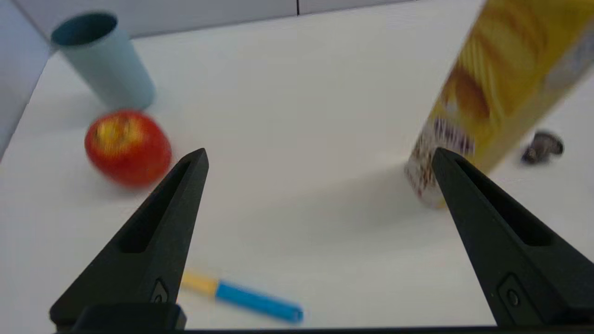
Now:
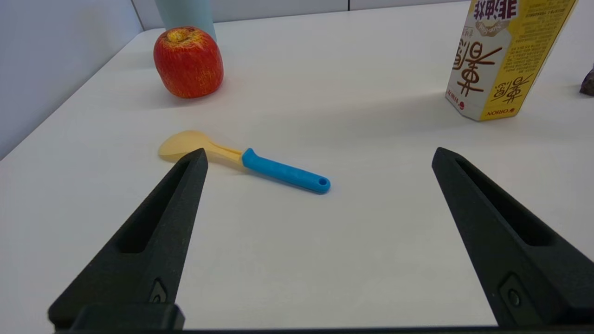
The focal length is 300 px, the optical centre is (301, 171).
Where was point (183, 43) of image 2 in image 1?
[120, 146]
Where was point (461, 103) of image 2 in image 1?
[419, 190]
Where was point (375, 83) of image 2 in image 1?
[335, 149]
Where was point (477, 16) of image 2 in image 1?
[436, 130]
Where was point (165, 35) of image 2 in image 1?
[96, 131]
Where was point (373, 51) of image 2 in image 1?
[329, 93]
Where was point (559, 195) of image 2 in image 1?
hidden
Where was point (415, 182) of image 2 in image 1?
[380, 299]
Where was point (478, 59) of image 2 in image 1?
hidden
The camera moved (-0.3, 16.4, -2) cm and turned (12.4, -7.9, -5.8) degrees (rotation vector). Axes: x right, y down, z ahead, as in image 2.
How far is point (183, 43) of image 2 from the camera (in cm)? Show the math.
Same point in image 1: (120, 146)
Lens distortion: small
With the camera's turn undone = (120, 146) rotated by (-12.4, 7.9, 5.8) degrees = (172, 196)
Parallax in y = 196 − 43 = 153 px
Pixels from centre = 196 − 171 = 25 px
Depth = (focal length × move down − pixels from centre × move ahead) / parallax = (300 × 16.4 − 25 × (-2)) / 153 = (4920 − (-50)) / 153 = 4970 / 153 = 32.5 cm
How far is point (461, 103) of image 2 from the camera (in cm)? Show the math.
Same point in image 1: (419, 190)
Lens distortion: small
With the camera's turn undone = (419, 190) rotated by (-12.4, 7.9, 5.8) degrees = (470, 277)
Parallax in y = 277 − 103 = 174 px
Pixels from centre = 277 − 171 = 106 px
Depth = (focal length × move down − pixels from centre × move ahead) / parallax = (300 × 16.4 − 106 × (-2)) / 174 = (4920 − (-212)) / 174 = 5132 / 174 = 29.5 cm
